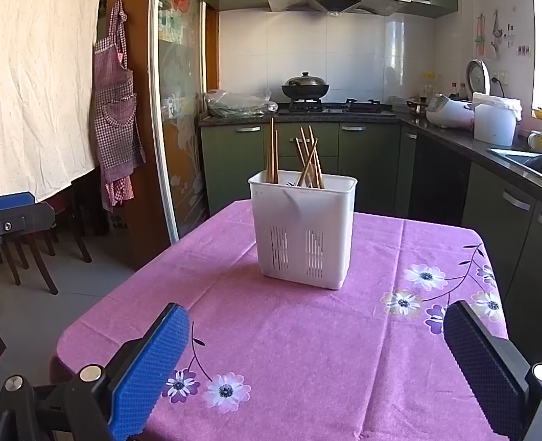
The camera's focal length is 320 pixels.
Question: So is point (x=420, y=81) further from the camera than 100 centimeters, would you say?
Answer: Yes

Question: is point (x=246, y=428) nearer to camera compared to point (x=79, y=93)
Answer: Yes

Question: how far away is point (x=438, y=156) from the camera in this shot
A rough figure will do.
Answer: Roughly 129 centimeters from the viewpoint.

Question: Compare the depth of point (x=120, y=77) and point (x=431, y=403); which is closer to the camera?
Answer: Point (x=431, y=403) is the nearer one.

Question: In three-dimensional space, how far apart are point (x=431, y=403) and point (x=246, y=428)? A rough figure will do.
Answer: Just about 19 centimeters.

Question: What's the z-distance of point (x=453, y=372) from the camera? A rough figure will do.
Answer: It's roughly 29 centimeters from the lens.

